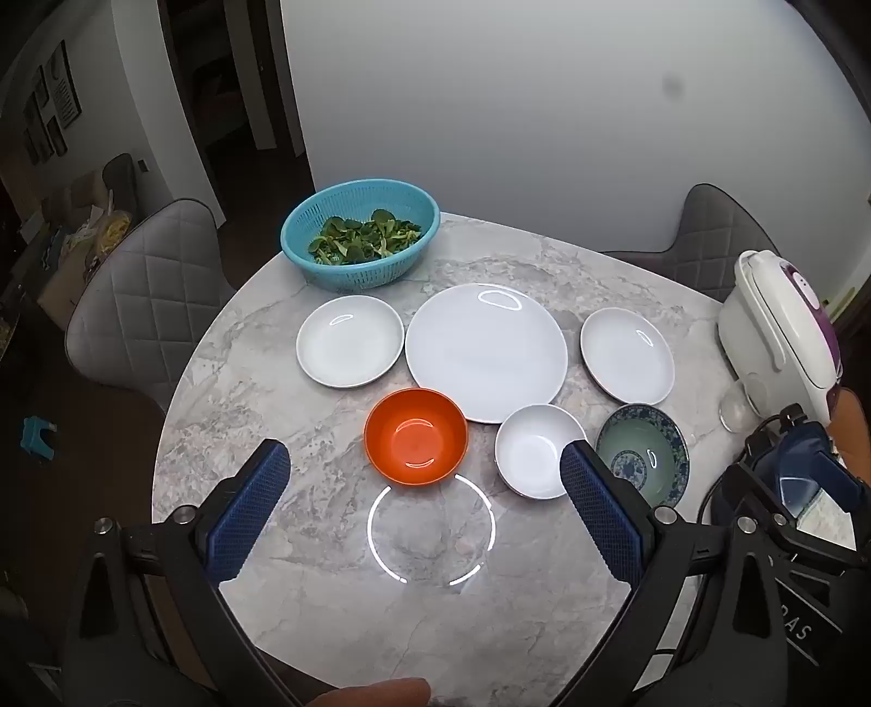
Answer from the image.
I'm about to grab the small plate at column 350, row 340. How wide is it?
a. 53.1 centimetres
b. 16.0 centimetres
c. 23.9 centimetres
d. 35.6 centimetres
b
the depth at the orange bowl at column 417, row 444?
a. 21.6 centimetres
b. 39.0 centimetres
b
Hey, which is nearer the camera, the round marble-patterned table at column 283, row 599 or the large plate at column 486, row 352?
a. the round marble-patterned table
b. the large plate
a
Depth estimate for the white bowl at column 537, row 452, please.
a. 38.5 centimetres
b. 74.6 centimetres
a
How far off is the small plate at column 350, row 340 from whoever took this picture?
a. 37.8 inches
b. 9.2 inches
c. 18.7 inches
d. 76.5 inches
c
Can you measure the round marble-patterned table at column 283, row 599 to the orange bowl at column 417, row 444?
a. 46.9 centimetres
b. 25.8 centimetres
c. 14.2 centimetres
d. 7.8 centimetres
b
